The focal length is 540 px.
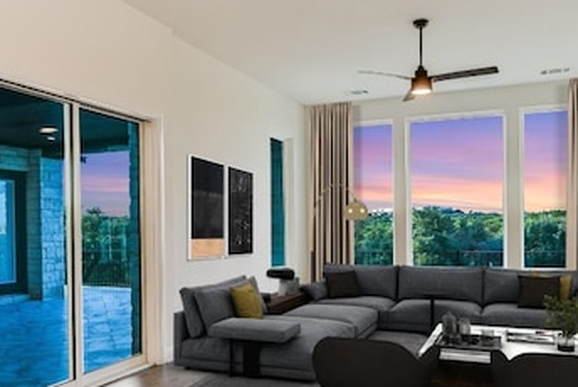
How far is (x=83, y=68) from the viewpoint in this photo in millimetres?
4514

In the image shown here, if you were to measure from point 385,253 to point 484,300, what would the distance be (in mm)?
2221

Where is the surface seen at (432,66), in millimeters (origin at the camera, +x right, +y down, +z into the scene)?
(1810, -1577, 6752)

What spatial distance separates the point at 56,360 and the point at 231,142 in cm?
343

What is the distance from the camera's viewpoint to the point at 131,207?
5.31 meters

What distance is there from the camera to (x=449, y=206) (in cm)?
815

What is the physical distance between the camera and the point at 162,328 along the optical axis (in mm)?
5334

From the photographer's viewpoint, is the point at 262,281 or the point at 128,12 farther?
the point at 262,281

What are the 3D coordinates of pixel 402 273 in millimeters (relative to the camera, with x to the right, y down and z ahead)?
(1520, 1071, 7032)

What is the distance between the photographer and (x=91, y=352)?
470cm

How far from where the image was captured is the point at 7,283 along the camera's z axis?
4.01 m

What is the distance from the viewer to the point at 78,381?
4413 millimetres

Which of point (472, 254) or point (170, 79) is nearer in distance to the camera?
point (170, 79)

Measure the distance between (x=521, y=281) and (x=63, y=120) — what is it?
5.19m

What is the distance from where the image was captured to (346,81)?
24.7 feet

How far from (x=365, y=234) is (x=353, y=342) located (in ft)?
18.3

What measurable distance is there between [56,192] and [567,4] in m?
4.80

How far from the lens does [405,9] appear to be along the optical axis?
5.08m

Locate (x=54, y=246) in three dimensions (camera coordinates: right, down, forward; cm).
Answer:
(-188, 43, 440)

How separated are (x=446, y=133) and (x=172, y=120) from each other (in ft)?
14.6

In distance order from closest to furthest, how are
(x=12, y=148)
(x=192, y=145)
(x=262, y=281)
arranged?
(x=12, y=148), (x=192, y=145), (x=262, y=281)

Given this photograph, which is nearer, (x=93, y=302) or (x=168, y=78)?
(x=93, y=302)

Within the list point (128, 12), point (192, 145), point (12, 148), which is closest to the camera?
point (12, 148)
